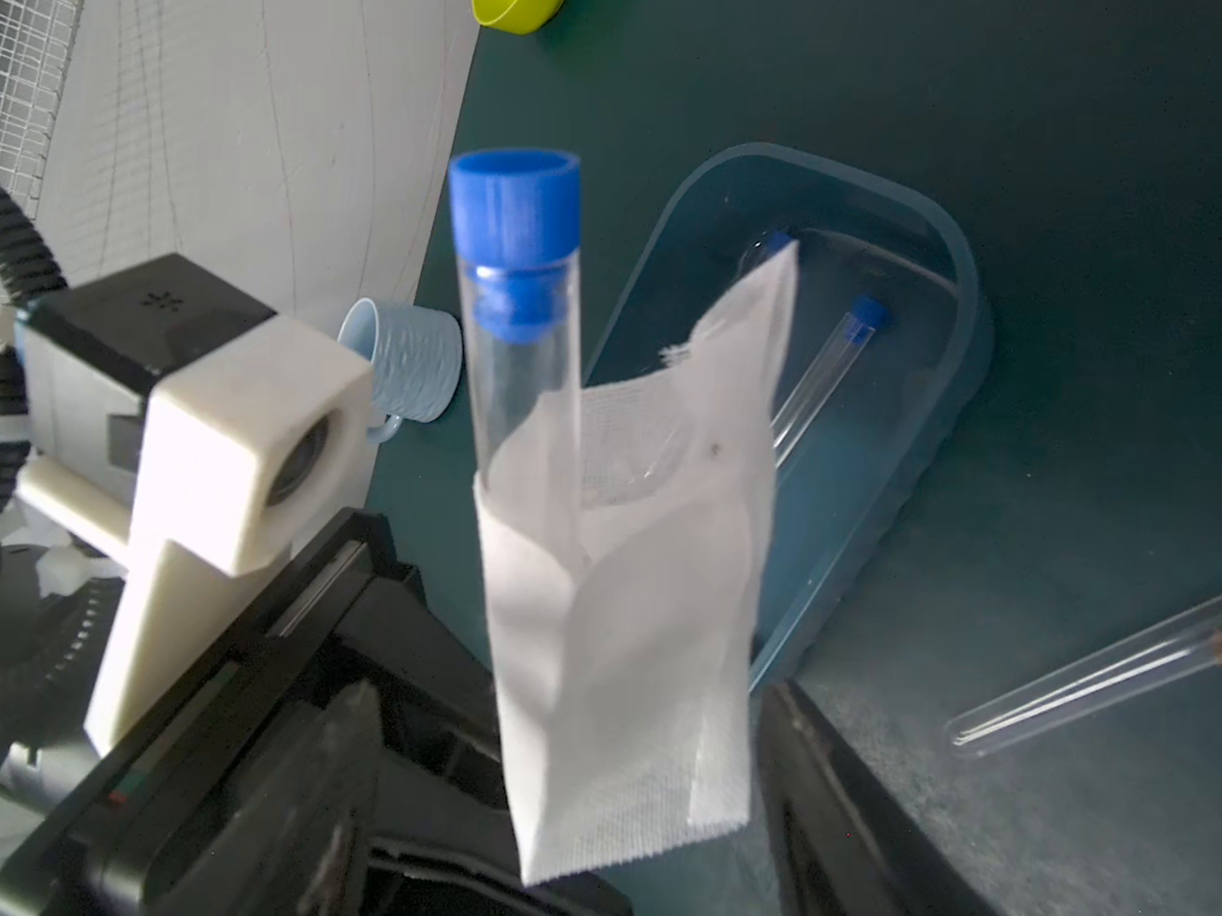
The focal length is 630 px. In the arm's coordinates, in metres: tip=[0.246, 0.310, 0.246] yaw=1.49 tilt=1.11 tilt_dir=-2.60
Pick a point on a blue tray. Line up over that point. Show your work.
Blue tray: pixel (883, 243)
Spot straight below the gripper: (1026, 663)
Gap right in the picture ≈ -0.019 m
Gap up in the picture ≈ 0.173 m
Picture right, in the arm's axes = (cos(yaw), sin(yaw)) = (cos(1.49), sin(1.49)) = (0.081, 0.997)
Picture up, in the arm's axes = (-sin(yaw), cos(yaw)) = (-0.997, 0.081)
Move = gap right · picture right + gap up · picture up = -0.019 · (0.081, 0.997) + 0.173 · (-0.997, 0.081) = (-0.174, -0.005) m
Goal = tip + move = (0.246, 0.310) + (-0.174, -0.005) = (0.072, 0.305) m
Length of the move = √((-0.174)² + (-0.005)²) = 0.174 m
Lined up before the move (within 0.02 m)? 0.174 ≥ 0.02, so no
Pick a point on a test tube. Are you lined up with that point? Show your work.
Test tube: pixel (839, 352)
Spot straight below the gripper: (1026, 663)
Gap right in the picture ≈ -0.049 m
Gap up in the picture ≈ 0.129 m
Picture right, in the arm's axes = (cos(yaw), sin(yaw)) = (cos(1.49), sin(1.49)) = (0.081, 0.997)
Picture up, in the arm's axes = (-sin(yaw), cos(yaw)) = (-0.997, 0.081)
Move = gap right · picture right + gap up · picture up = -0.049 · (0.081, 0.997) + 0.129 · (-0.997, 0.081) = (-0.133, -0.038) m
Goal = tip + move = (0.246, 0.310) + (-0.133, -0.038) = (0.113, 0.272) m
Length of the move = √((-0.133)² + (-0.038)²) = 0.138 m
Lined up (within 0.02 m)? 0.138 ≥ 0.02, so no
